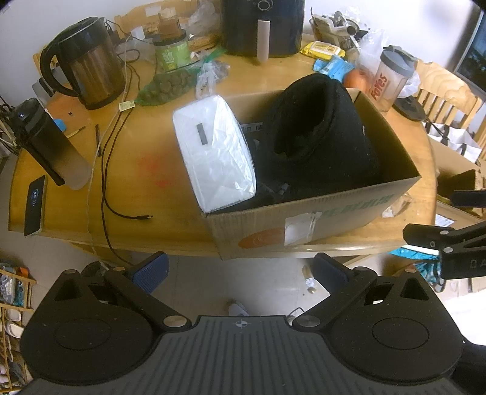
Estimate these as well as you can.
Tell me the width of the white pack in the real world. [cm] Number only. 5.4
